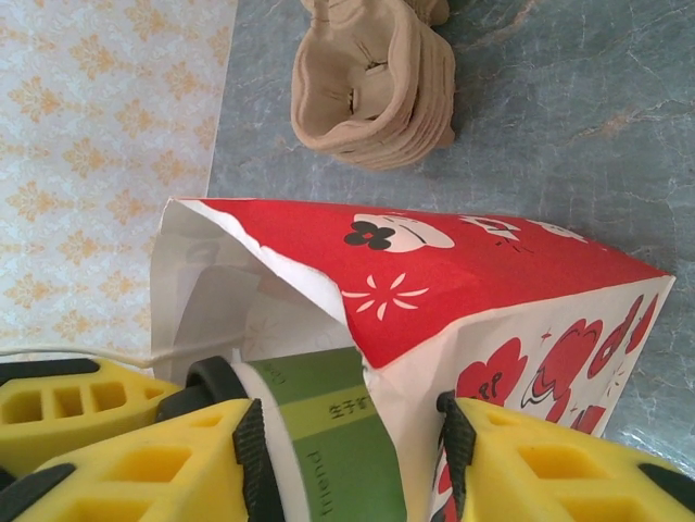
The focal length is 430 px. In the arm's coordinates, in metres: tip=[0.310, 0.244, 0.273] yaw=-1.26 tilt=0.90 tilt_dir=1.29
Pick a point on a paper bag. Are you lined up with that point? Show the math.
Paper bag: at (513, 312)
Spot straight below the gripper: (640, 311)
Error right in the image ≈ 0.018 m (measured parallel to the ground, though from here the point appears left of the landing spot)
Error up in the image ≈ 0.021 m
Image right, in the arm's axes = (cos(yaw), sin(yaw)) = (cos(-1.26), sin(-1.26)) = (0.306, -0.952)
Image up, in the arm's axes = (-sin(yaw), cos(yaw)) = (0.952, 0.306)
Move = error right × image right + error up × image up = 0.018 × (0.306, -0.952) + 0.021 × (0.952, 0.306) = (0.025, -0.011) m
New position = tip + move = (0.310, 0.244) + (0.025, -0.011) = (0.335, 0.233) m
Distance to move = √(0.025² + (-0.011)²) = 0.027 m
Lined up (within 0.02 m)? 0.027 ≥ 0.02, so no
